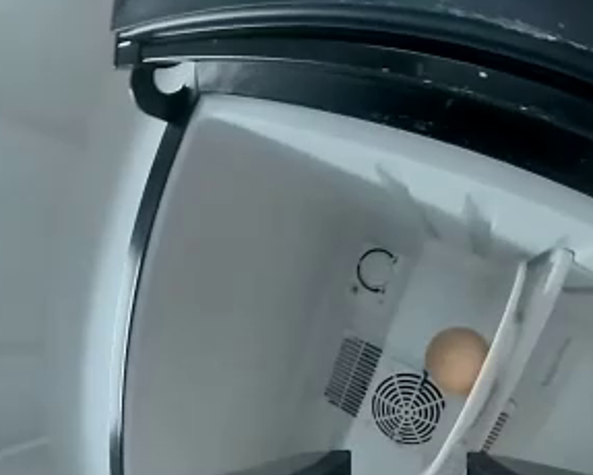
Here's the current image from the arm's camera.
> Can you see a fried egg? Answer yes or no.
No
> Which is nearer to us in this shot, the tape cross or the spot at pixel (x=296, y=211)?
No tape cross in view
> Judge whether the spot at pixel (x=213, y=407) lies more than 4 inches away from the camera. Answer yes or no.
Yes
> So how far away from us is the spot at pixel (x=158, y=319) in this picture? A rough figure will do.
About 8 inches
